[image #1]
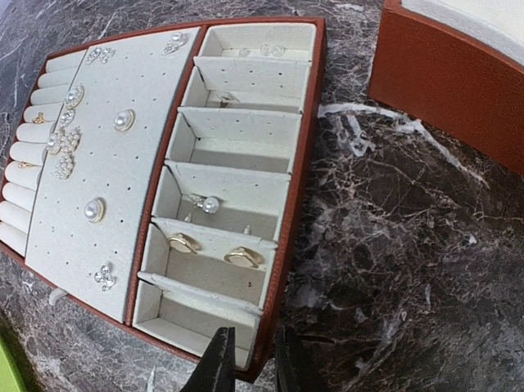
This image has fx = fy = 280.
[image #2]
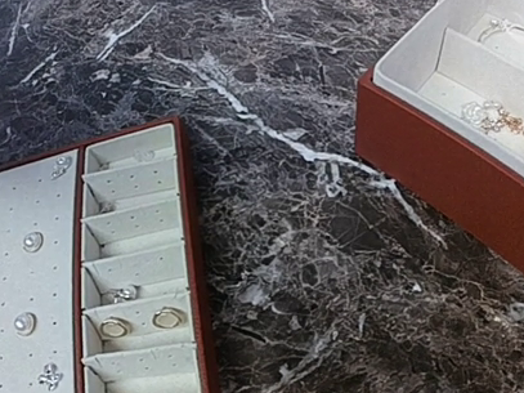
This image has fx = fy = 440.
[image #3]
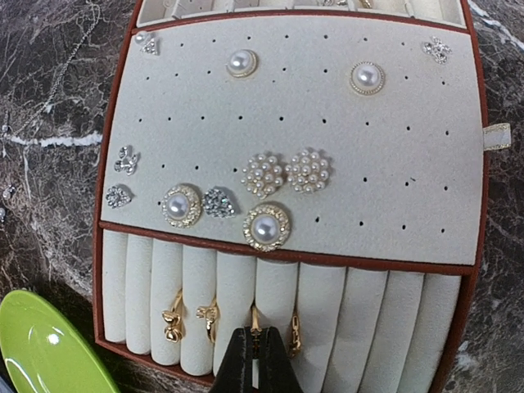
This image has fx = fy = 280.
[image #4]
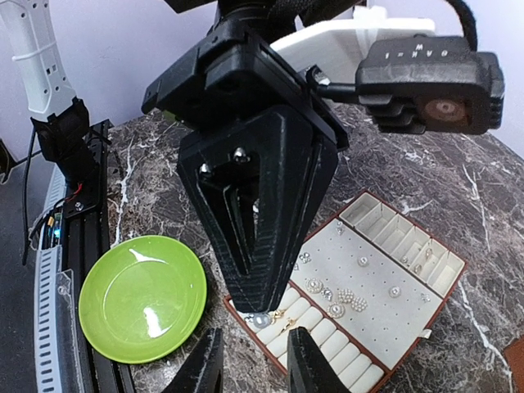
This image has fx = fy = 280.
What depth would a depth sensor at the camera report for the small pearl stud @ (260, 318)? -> 10.7 centimetres
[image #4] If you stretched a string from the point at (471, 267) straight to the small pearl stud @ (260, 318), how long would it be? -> 29.4 centimetres
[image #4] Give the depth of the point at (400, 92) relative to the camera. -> 8.2 centimetres
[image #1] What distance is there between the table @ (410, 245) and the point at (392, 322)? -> 3.3 centimetres
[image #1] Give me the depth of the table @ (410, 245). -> 10.4 centimetres
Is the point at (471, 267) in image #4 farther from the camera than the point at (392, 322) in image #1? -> Yep
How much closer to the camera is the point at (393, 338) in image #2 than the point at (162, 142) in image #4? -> 29.8 centimetres
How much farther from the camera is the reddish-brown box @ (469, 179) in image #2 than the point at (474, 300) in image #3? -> 8.7 centimetres
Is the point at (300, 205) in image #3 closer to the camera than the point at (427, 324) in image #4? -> Yep
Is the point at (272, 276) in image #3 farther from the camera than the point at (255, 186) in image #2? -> Nope
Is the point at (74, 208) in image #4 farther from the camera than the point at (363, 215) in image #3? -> Yep
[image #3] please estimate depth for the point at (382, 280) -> 8.4 centimetres
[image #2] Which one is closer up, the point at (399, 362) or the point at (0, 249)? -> The point at (399, 362)
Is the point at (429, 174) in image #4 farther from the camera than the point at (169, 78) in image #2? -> Yep
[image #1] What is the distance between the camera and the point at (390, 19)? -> 6.8 centimetres
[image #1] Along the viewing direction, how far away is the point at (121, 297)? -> 10.5 centimetres
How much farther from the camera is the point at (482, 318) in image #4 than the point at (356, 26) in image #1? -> 8.3 centimetres
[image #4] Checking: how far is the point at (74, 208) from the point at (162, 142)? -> 19.7 centimetres
